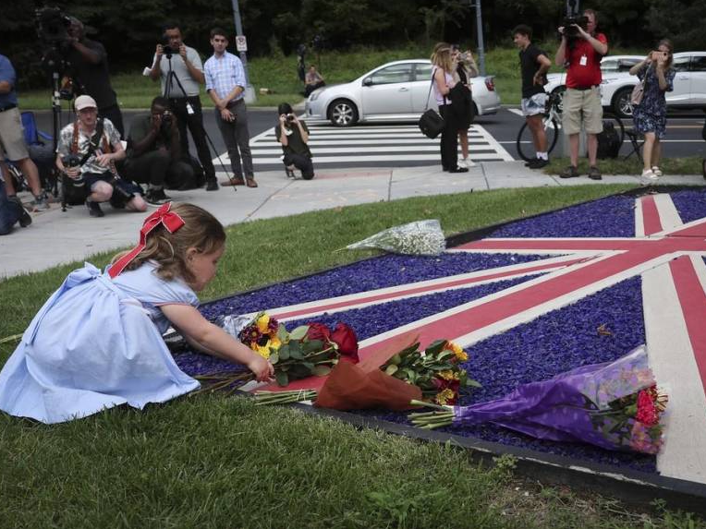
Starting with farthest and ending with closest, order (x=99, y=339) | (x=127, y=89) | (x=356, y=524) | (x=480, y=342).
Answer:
(x=127, y=89) > (x=480, y=342) > (x=99, y=339) > (x=356, y=524)

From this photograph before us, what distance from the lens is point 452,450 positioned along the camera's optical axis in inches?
110

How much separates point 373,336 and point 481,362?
75 cm

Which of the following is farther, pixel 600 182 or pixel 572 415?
pixel 600 182

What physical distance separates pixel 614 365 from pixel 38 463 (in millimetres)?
2167

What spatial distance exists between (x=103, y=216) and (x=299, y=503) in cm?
695

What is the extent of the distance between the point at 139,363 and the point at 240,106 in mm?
7113

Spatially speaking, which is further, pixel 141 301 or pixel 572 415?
pixel 141 301

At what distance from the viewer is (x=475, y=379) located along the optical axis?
3.49 meters

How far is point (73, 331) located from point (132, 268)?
39cm

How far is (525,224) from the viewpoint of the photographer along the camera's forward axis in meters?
6.81

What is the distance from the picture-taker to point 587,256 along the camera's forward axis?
561 centimetres

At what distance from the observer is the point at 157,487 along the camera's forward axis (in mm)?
2594

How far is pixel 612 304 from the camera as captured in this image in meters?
4.43

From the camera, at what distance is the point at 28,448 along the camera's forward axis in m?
2.93

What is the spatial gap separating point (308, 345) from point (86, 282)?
1077mm

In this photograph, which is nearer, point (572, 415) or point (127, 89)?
point (572, 415)

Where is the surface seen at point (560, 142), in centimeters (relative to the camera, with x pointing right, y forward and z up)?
(327, 1177, 193)

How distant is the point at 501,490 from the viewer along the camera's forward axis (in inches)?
102

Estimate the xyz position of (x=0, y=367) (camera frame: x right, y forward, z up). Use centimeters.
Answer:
(-185, 391, -54)

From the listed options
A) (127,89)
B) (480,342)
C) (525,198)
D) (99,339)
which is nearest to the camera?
(99,339)

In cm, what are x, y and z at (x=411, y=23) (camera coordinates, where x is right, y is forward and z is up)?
(363, 4614, 1494)

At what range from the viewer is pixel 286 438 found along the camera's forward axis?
293cm
